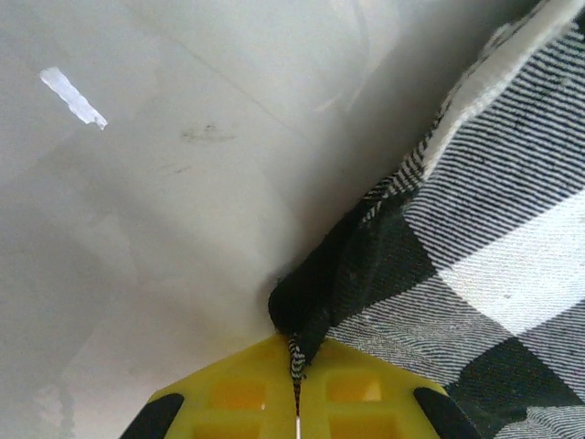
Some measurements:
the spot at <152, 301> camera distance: 3.1 inches.
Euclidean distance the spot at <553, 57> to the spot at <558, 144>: 0.6 inches.
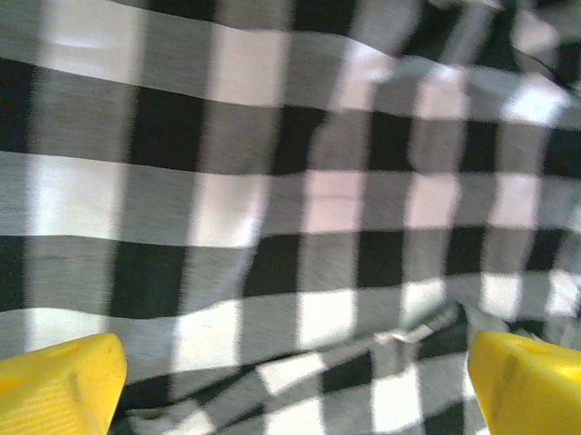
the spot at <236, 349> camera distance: 9.0 inches.
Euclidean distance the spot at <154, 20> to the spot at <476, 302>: 11.6 inches.
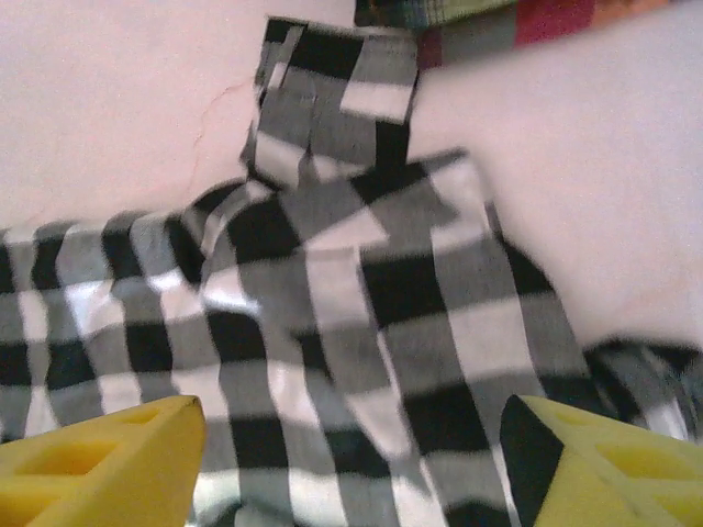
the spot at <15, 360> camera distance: 14.1 inches.
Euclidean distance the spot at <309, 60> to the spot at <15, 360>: 13.5 inches.
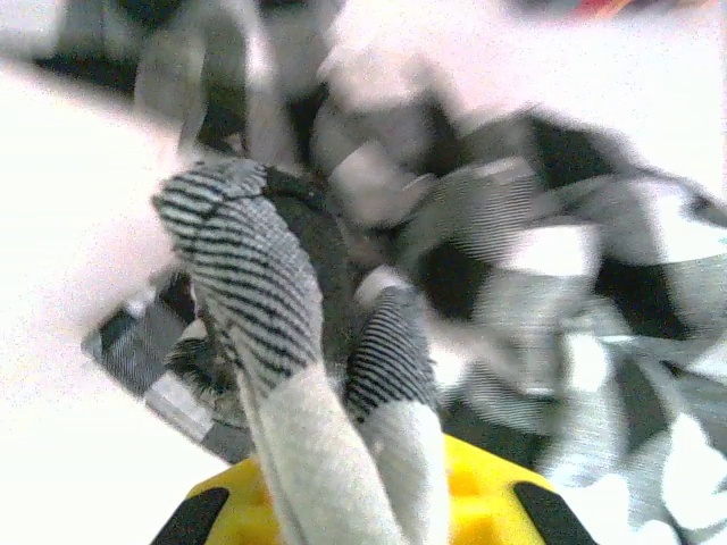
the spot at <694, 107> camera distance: 17.0 inches.
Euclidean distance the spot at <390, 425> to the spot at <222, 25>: 8.3 inches.
